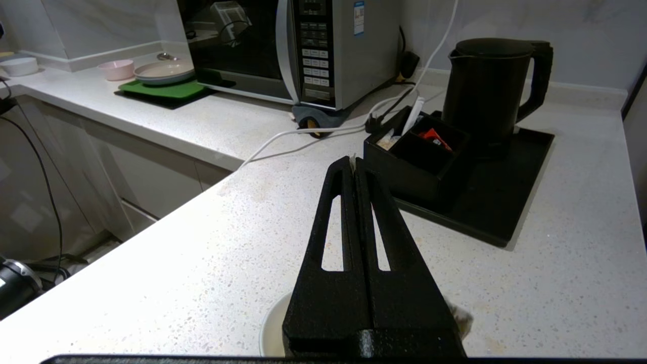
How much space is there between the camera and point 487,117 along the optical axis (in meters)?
0.555

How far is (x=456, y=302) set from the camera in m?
0.364

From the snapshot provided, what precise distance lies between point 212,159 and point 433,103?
545 millimetres

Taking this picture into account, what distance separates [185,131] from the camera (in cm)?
75.9

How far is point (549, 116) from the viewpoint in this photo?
0.732 meters

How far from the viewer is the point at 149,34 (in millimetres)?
1419

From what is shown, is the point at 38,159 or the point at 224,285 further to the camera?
the point at 38,159

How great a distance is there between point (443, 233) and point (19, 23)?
5.712ft

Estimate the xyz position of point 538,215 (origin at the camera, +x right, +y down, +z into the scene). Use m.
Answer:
(0.308, 0.039, 0.471)

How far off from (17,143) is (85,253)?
567mm

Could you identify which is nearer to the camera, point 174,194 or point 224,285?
point 224,285

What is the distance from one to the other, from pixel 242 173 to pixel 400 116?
296mm

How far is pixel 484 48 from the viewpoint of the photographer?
20.83 inches

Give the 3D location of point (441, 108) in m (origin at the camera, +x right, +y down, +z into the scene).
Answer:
(0.278, -0.190, 0.787)

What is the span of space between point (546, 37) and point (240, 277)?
0.847 metres

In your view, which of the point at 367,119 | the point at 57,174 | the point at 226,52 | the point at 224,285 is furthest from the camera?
the point at 57,174

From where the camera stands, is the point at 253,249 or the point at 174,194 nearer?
the point at 253,249

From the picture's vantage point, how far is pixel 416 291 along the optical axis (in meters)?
0.076

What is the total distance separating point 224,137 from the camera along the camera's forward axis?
28.49 inches

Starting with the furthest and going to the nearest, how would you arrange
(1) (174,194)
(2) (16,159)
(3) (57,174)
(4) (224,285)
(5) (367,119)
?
(3) (57,174)
(2) (16,159)
(1) (174,194)
(5) (367,119)
(4) (224,285)

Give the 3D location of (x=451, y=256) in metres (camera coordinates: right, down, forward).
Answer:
(0.162, 0.086, 0.419)

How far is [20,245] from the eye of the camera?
4.306ft

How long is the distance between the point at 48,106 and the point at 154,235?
107.3cm
